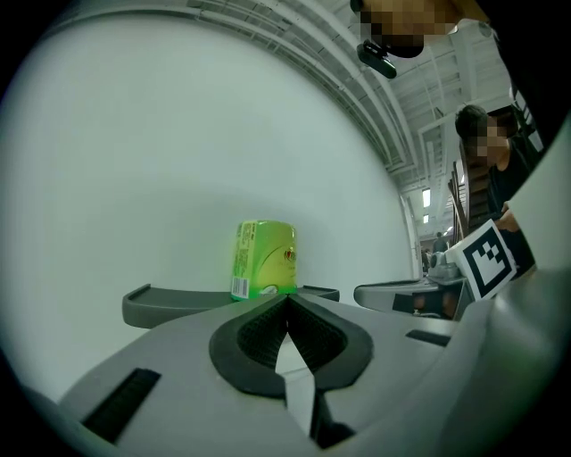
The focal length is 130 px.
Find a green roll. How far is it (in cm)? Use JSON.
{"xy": [265, 260], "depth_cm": 15.9}
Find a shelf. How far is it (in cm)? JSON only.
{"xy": [174, 304], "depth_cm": 9.0}
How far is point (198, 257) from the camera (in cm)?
18.1
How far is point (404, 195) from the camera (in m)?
2.30
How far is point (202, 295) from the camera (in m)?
0.15
